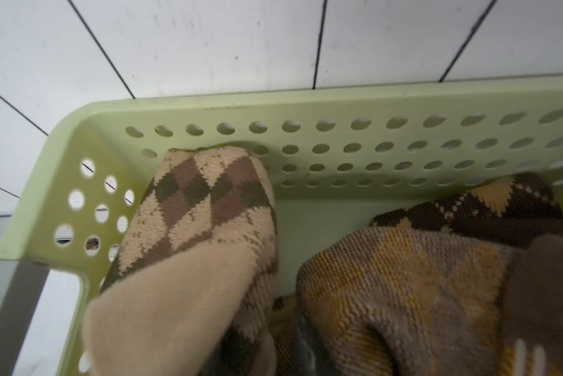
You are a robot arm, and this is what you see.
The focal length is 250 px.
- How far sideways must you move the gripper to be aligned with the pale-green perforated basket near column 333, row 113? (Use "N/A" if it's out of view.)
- 3.2 cm to the right
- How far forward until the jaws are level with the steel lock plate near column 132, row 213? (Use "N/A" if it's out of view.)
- N/A
